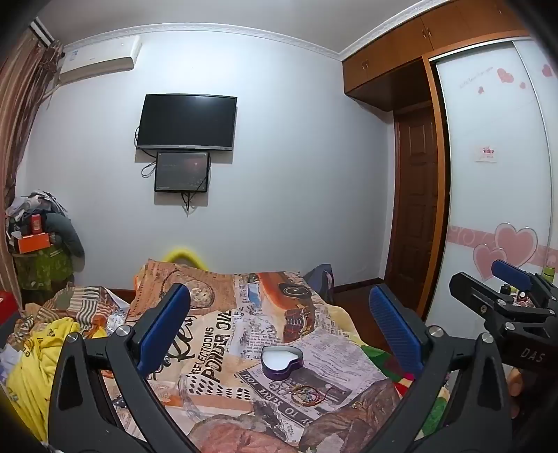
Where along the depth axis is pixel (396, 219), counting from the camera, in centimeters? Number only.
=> 205.5
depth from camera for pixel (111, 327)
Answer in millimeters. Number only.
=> 533
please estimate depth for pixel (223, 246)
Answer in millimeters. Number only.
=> 1592
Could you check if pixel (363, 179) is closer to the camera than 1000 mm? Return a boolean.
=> False
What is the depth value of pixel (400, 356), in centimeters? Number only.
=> 7.2
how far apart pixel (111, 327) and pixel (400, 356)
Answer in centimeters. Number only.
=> 87.1
